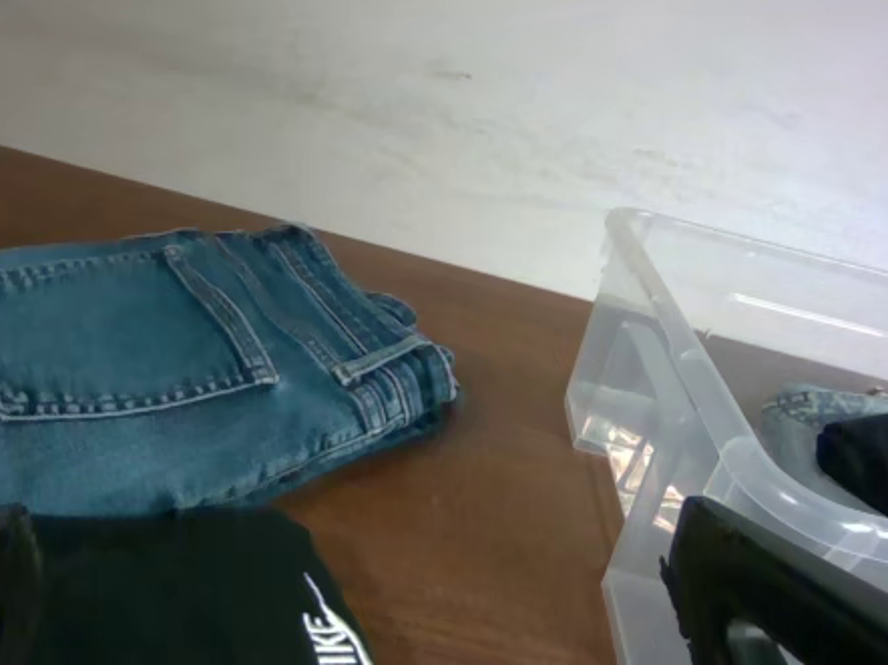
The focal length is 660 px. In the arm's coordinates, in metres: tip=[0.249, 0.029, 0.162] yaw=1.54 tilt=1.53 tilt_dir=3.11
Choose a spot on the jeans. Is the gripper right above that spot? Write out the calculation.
Jeans: pixel (147, 374)
Going straight down, the gripper lands: below the picture
Offset right in the picture ≈ -0.079 m
Offset up in the picture ≈ 0.189 m
Picture right, in the arm's axes = (cos(yaw), sin(yaw)) = (cos(1.54), sin(1.54)) = (0.031, 1.000)
Picture up, in the arm's axes = (-sin(yaw), cos(yaw)) = (-1.000, 0.031)
Move = offset right × picture right + offset up × picture up = -0.079 × (0.031, 1.000) + 0.189 × (-1.000, 0.031) = (-0.191, -0.073) m
New position = tip + move = (0.249, 0.029) + (-0.191, -0.073) = (0.058, -0.044) m
Distance to move = √((-0.191)² + (-0.073)²) = 0.204 m
Lined up (within 0.02 m)? 0.204 ≥ 0.02, so no
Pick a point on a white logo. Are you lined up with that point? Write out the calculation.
White logo: pixel (326, 625)
Going straight down, the gripper lands: below the picture
Offset right in the picture ≈ 0.017 m
Offset up in the picture ≈ 0.081 m
Picture right, in the arm's axes = (cos(yaw), sin(yaw)) = (cos(1.54), sin(1.54)) = (0.031, 1.000)
Picture up, in the arm's axes = (-sin(yaw), cos(yaw)) = (-1.000, 0.031)
Move = offset right × picture right + offset up × picture up = 0.017 × (0.031, 1.000) + 0.081 × (-1.000, 0.031) = (-0.080, 0.020) m
New position = tip + move = (0.249, 0.029) + (-0.080, 0.020) = (0.169, 0.049) m
Distance to move = √((-0.080)² + 0.020²) = 0.082 m
Lined up (within 0.02 m)? 0.082 ≥ 0.02, so no
